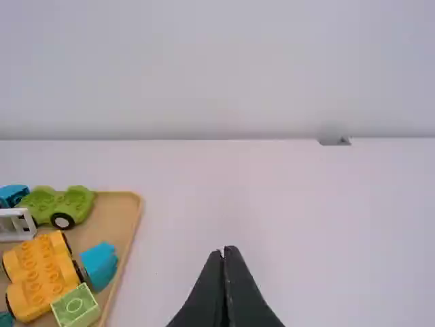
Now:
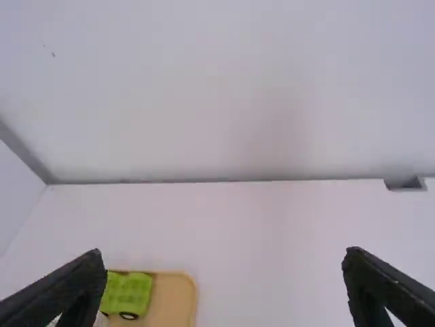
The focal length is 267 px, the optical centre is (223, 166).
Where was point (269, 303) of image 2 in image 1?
[217, 212]
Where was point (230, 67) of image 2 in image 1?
[188, 13]
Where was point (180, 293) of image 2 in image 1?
[124, 208]
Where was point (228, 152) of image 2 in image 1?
[181, 106]
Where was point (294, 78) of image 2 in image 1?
[241, 30]
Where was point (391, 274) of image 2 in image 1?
on the gripper
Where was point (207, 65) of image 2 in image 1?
[169, 10]
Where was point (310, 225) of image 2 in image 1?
[255, 163]
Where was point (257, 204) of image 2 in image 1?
[207, 151]
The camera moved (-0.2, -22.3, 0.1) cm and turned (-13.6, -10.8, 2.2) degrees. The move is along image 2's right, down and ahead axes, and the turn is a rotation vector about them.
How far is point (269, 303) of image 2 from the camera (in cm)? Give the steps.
Same point in image 1: (217, 212)
Lens distortion: small
Corrected for the turn = (217, 212) rotated by (13.6, 10.8, -2.2) degrees = (268, 147)
Shift in y = 147 - 303 = -156 px
Pixels from centre = 147 - 166 = -19 px
Depth = (focal length * move down - pixels from centre * move ahead) / shift = (267 * (-22.3) - (-19) * 0.1) / (-156) = (-5954.1 - (-1.9)) / (-156) = -5952.2 / (-156) = 38.2 cm
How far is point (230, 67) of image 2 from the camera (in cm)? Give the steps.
Same point in image 1: (188, 13)
Lens distortion: small
Corrected for the turn = (188, 13) rotated by (13.6, 10.8, -2.2) degrees = (229, -83)
Shift in y = -83 - 67 = -150 px
Pixels from centre = -83 - 166 = -249 px
Depth = (focal length * move down - pixels from centre * move ahead) / shift = (267 * (-22.3) - (-249) * 0.1) / (-150) = (-5954.1 - (-24.9)) / (-150) = -5929.2 / (-150) = 39.5 cm
